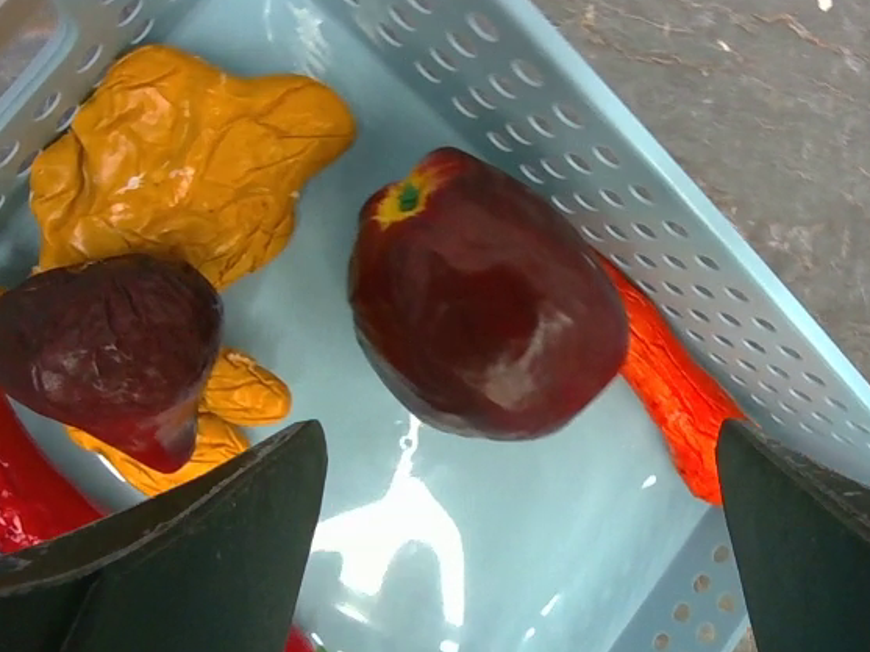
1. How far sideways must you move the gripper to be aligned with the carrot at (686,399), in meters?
0.062 m to the right.
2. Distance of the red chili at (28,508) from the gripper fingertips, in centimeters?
Approx. 13.2 cm.
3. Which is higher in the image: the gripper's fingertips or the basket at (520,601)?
The gripper's fingertips.
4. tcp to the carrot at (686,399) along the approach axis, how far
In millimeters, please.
Approx. 67 mm.
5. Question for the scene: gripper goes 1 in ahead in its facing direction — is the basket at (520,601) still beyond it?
No.
